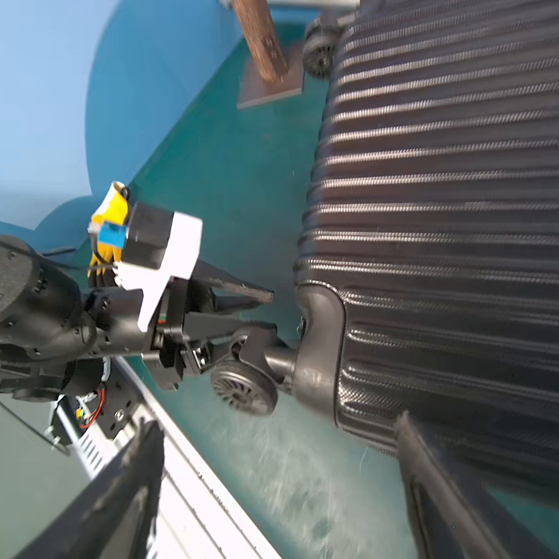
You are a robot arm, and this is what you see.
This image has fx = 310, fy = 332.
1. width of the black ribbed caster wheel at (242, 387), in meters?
0.052 m
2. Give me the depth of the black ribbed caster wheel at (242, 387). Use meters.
0.228 m
